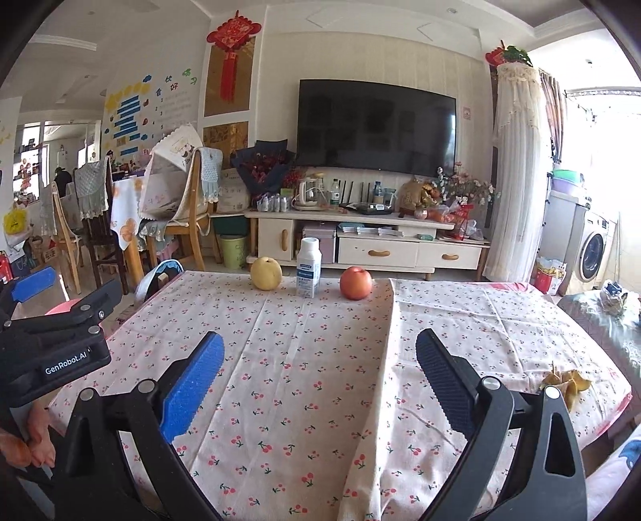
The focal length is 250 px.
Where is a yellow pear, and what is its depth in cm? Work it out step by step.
Position in the image: (266, 273)
Edge pixels: (266, 256), (266, 290)
Size in pixels = 290 - 256 = 34 px
Actual size ≈ 8.2 cm
Depth = focal length * actual size / size in pixels = 250 * 8.2 / 34 = 60.3 cm
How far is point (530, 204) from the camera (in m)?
1.24
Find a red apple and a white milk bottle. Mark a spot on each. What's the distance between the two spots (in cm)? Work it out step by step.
Red apple: pixel (356, 283), depth ≈ 55.6 cm
White milk bottle: pixel (308, 267), depth ≈ 54.9 cm
Offset in the image plane ≈ 11.4 cm
Depth offset = 55.6 - 54.9 = 0.7 cm
Straight-line distance = sqrt(offset in the image plane^2 + depth offset^2) = sqrt(11.4^2 + 0.7^2) = 11.4 cm
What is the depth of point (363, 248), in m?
1.62
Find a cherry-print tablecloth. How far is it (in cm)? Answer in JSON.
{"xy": [313, 360], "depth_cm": 38.1}
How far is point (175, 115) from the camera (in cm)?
161.1
